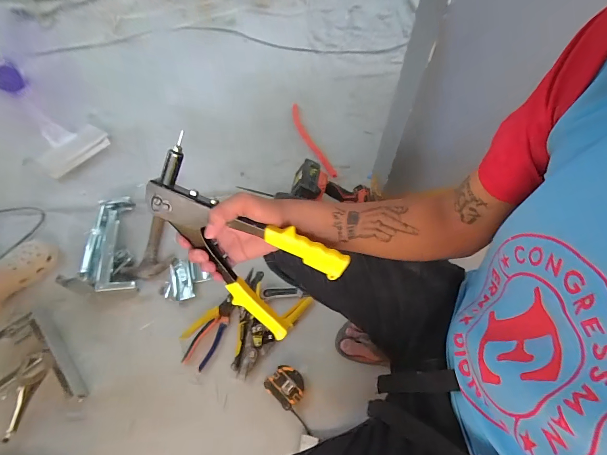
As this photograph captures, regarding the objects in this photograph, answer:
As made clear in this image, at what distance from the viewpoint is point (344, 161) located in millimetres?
1140

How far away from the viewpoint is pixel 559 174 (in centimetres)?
23.2

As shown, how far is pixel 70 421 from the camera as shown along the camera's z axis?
2.048 feet

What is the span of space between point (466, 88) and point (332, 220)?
1.268ft

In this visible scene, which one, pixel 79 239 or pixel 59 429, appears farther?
pixel 79 239

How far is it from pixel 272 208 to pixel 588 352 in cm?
30.4

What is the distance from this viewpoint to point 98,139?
99.2 cm

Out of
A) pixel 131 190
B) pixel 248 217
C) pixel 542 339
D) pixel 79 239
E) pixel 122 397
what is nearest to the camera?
pixel 542 339

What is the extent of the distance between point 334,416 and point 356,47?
136.7 centimetres

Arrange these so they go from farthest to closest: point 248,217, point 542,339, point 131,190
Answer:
1. point 131,190
2. point 248,217
3. point 542,339

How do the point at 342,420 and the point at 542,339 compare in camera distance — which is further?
the point at 342,420

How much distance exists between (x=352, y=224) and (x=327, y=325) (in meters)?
0.399

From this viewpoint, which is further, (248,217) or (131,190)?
(131,190)

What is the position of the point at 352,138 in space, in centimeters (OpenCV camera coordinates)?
(18.0, -32.6, 111.7)

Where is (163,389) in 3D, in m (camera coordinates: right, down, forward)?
(-0.304, 0.350, 0.659)

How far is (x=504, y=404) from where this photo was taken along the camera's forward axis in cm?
26.5

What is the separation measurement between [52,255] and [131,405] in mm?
438

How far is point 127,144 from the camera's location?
3.443ft

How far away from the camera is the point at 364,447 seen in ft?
1.175

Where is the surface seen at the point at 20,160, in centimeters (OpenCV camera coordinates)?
(-95.6, -22.6, 102.7)

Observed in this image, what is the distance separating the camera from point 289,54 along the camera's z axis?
136.1cm

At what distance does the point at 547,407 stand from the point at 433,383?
15.6 cm

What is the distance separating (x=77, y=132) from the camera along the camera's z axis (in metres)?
1.003
